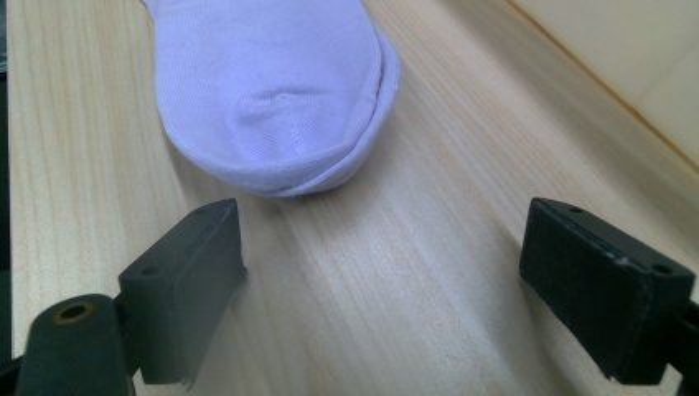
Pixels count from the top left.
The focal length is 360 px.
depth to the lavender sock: 11.9 cm.
